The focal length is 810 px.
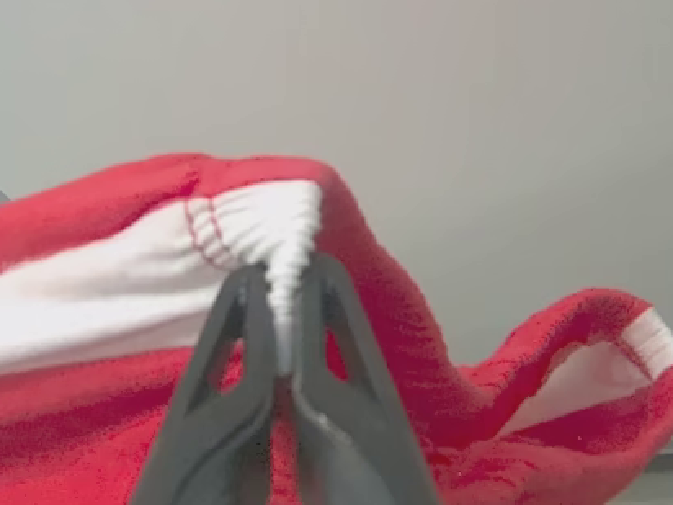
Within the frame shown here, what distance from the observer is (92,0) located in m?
0.553

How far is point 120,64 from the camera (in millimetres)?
595

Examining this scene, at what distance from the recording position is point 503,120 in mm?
525

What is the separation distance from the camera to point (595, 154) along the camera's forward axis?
20.55 inches

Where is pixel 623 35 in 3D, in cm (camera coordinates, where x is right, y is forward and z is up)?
(16.1, 45.5, 12.2)

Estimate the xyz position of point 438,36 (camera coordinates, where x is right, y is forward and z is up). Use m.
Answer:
(0.063, 0.493, 0.133)

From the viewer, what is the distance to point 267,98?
0.575 m

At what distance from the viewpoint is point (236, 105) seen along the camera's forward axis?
58.9cm

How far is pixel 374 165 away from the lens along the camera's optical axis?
1.934 ft

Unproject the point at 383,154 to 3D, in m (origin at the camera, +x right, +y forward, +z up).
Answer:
(0.033, 0.580, 0.071)

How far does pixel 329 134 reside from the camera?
581mm

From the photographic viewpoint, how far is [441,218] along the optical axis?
60.8cm
